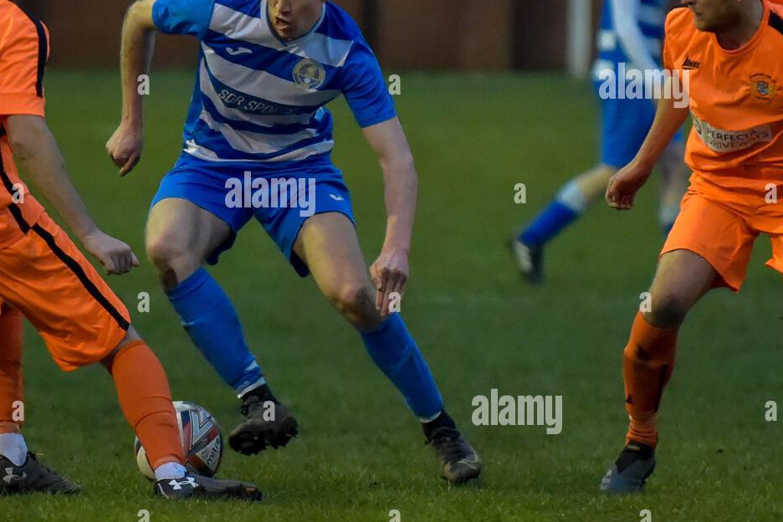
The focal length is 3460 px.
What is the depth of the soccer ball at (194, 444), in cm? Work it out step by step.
Edges: (135, 440), (223, 440)
Actual span ≈ 30.2 cm
Span in the image = 223 - 135 = 88 px
Distance from the camera = focal length * actual span / span in the image = 3460 * 30.2 / 88 = 1187.4 cm
